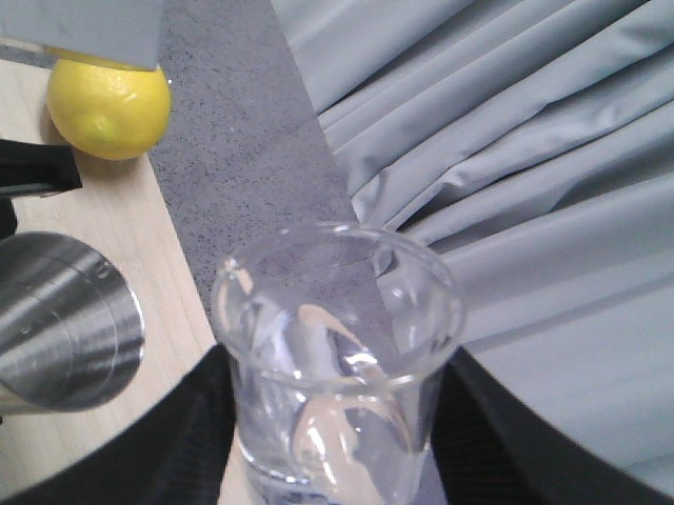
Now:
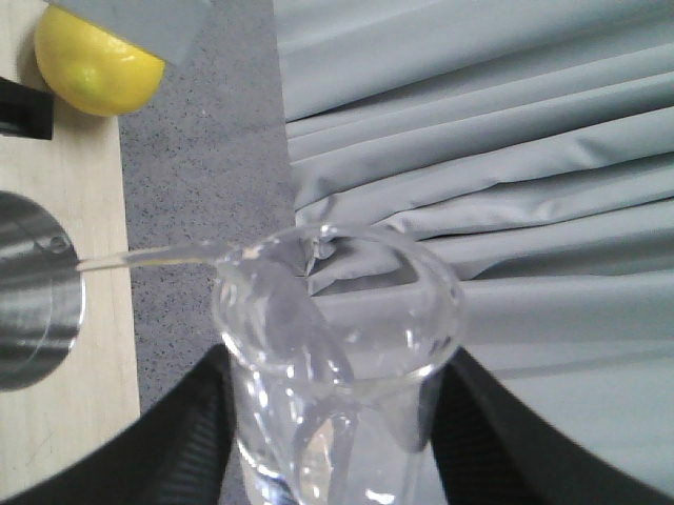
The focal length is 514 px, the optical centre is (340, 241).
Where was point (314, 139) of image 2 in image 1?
[348, 122]
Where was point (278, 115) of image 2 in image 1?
[307, 110]
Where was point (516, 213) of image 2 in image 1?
[577, 129]
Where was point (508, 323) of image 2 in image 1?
[601, 247]
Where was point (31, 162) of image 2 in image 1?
[78, 219]
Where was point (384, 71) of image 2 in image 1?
[397, 30]
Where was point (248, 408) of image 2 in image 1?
moved
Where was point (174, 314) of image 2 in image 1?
hidden
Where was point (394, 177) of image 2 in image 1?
[438, 133]
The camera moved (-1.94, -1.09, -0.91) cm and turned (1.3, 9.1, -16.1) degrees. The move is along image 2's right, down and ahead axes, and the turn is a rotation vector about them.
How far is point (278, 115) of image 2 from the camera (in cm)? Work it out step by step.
Same point in image 1: (307, 110)
Lens distortion: small
With the camera's turn undone = (307, 110) rotated by (-1.3, -9.1, 16.1) degrees = (262, 105)
Disparity in x = 262 - 278 = -16 px
Pixels from centre = 262 - 340 = -78 px
Depth = (focal length * move right - pixels from centre * move ahead) / disparity = (514 * (-1.94) - (-78) * (-0.91)) / (-16) = (-997.16 - 70.98) / (-16) = -1068.14 / (-16) = 66.8 cm
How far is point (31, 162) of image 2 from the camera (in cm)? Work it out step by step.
Same point in image 1: (78, 219)
Lens distortion: small
With the camera's turn undone = (78, 219) rotated by (-1.3, -9.1, 16.1) degrees = (-16, 138)
Disparity in x = -16 - 31 = -47 px
Pixels from centre = -16 - 340 = -356 px
Depth = (focal length * move right - pixels from centre * move ahead) / disparity = (514 * (-1.94) - (-356) * (-0.91)) / (-47) = (-997.16 - 323.96) / (-47) = -1321.12 / (-47) = 28.1 cm
